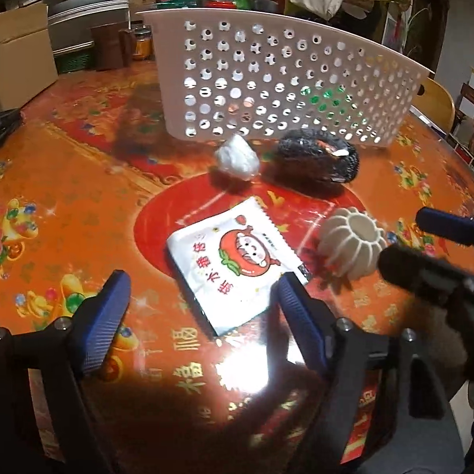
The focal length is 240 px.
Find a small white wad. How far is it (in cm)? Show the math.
Location: (237, 156)
Opposite edges: (222, 173), (252, 148)
Size in the image = √((252 − 222)² + (173 − 148)²) = 39 px
Actual size ≈ 2.9 cm
Distance from the camera = focal length × actual size ÷ size in the image = 240 × 2.9 ÷ 39 = 17.8 cm
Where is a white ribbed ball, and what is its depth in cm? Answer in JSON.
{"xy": [355, 242], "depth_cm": 10.9}
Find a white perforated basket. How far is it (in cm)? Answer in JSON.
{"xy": [281, 78], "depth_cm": 16.0}
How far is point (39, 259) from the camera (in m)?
0.137
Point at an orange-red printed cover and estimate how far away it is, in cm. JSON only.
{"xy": [52, 197], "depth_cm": 17.7}
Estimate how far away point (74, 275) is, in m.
0.132
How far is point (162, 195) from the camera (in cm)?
17.9
